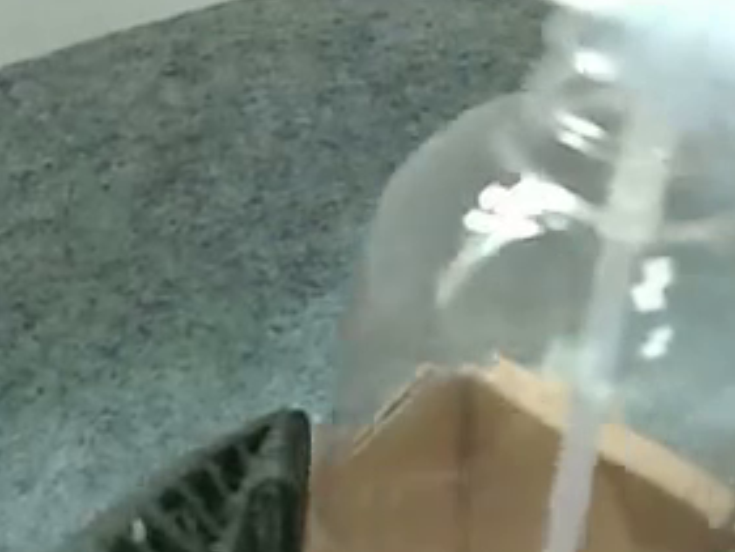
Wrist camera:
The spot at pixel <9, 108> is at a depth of 11in.
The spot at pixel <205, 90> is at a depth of 11in.
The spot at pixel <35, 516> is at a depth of 8in.
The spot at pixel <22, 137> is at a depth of 11in.
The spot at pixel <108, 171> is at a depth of 10in.
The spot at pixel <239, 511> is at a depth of 4in.
